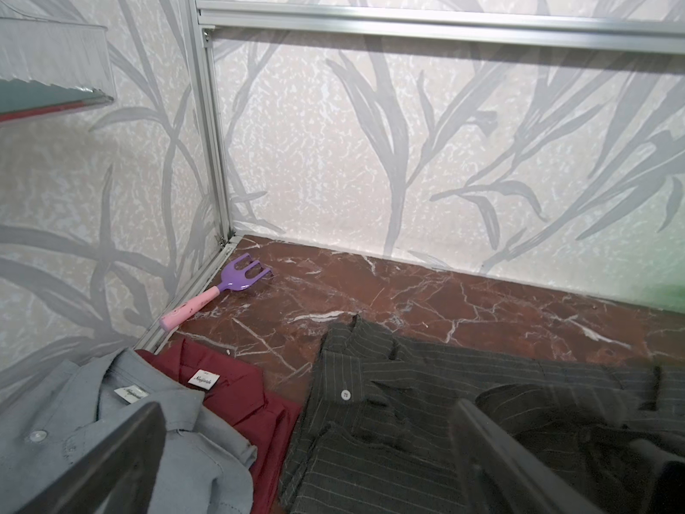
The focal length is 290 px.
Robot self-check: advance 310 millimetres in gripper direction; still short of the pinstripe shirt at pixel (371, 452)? Nope.
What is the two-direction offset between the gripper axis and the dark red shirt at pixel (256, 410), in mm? It's 60 millimetres to the left and 231 millimetres down in the gripper's frame.
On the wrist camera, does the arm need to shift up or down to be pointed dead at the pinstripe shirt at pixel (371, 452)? Down, toward the pinstripe shirt at pixel (371, 452).
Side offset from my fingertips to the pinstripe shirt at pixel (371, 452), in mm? That's 72 millimetres to the right.
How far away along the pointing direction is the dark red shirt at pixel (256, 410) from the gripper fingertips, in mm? The dark red shirt at pixel (256, 410): 176 millimetres.
